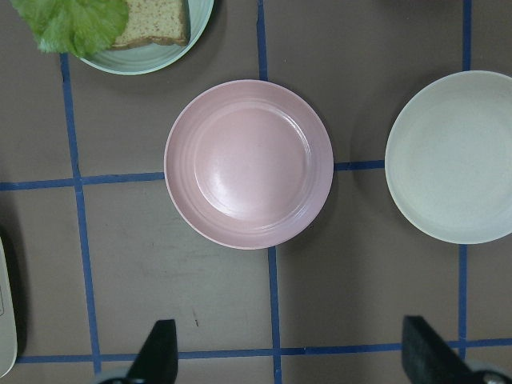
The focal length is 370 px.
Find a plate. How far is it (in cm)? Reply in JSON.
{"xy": [248, 159], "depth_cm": 46.4}
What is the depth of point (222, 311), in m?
0.490
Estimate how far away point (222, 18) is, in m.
0.447
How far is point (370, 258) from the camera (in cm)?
47.5
